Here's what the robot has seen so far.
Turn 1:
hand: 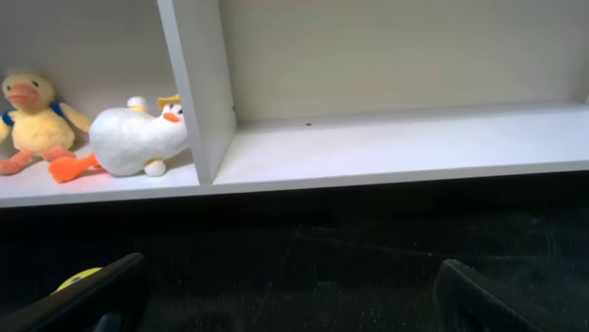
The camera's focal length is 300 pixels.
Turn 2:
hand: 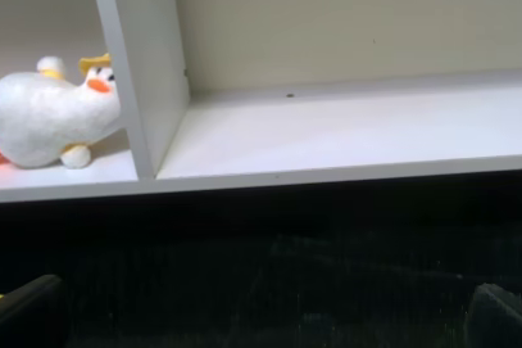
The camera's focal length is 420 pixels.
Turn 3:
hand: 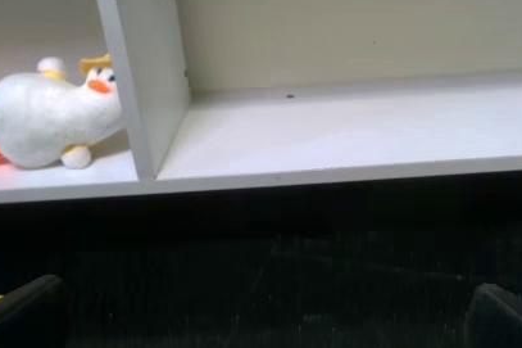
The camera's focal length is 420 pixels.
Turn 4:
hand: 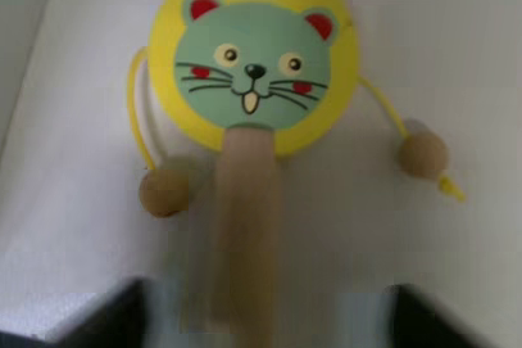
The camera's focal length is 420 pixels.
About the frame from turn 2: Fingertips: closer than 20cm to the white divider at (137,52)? no
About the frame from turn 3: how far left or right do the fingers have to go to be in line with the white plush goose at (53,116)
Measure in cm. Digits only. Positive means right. -16.6
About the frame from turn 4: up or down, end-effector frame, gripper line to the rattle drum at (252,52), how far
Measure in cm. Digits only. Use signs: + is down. -4.7
